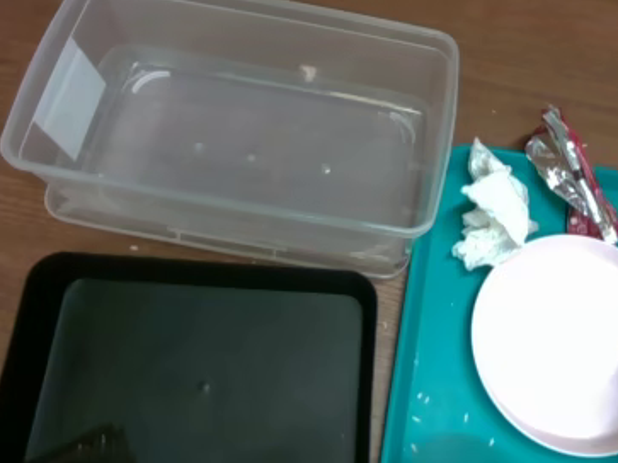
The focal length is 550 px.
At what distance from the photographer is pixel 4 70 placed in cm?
58.3

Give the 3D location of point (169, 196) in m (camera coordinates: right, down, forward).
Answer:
(-0.097, -0.024, 0.419)

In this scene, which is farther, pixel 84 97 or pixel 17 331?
pixel 84 97

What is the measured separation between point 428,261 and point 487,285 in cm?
5.6

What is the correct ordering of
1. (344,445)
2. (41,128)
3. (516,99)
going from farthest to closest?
(516,99), (41,128), (344,445)

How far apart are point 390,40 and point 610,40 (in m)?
0.283

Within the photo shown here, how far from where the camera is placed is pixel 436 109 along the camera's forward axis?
46.6 centimetres

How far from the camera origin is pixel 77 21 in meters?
0.485

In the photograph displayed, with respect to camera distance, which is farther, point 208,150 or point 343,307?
point 208,150

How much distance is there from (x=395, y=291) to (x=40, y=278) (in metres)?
0.284

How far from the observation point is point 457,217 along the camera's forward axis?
492 millimetres

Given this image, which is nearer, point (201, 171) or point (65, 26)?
point (65, 26)

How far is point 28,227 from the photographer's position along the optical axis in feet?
1.700

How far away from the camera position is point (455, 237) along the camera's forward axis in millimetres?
485

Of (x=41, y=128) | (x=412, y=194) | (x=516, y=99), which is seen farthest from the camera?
(x=516, y=99)

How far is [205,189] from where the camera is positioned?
52.1cm

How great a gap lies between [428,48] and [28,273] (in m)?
0.364

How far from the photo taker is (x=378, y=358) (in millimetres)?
450

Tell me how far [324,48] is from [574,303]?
315mm

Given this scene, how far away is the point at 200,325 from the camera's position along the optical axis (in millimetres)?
473

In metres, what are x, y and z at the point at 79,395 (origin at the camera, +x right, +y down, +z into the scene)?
(-0.177, 0.129, 0.458)

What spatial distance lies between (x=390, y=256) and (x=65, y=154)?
0.919ft

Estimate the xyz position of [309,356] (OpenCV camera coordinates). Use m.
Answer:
(0.001, 0.103, 0.457)
